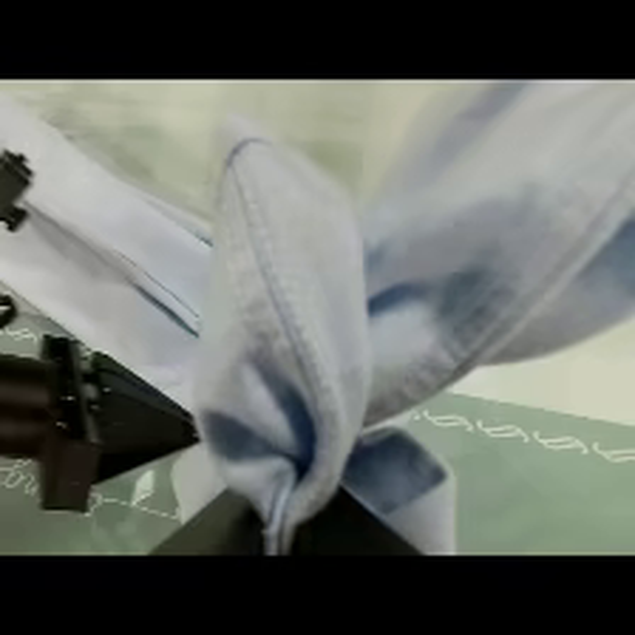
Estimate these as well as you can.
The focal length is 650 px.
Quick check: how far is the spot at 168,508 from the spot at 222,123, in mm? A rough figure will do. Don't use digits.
two hundred ninety-three millimetres
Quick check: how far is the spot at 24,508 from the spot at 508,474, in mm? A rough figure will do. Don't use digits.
three hundred eighty-three millimetres
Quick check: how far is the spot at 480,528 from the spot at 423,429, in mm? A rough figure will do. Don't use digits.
seventy-three millimetres
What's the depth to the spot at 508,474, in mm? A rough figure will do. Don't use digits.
four hundred eighteen millimetres
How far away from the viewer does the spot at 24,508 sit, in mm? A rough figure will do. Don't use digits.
five hundred forty-one millimetres
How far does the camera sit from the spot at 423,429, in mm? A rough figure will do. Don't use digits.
four hundred thirty-five millimetres
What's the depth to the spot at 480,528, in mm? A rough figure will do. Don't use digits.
four hundred twenty-four millimetres
